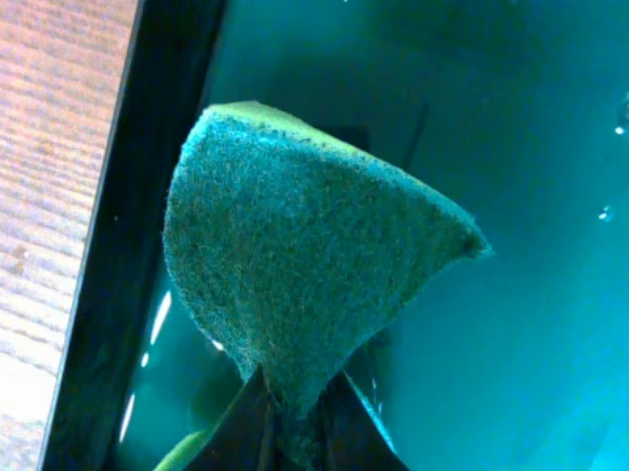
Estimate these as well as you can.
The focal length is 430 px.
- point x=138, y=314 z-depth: 13 cm
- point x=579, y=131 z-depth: 13 cm
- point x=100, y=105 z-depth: 13 cm
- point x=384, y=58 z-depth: 12 cm
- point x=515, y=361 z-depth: 14 cm
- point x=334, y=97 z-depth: 13 cm
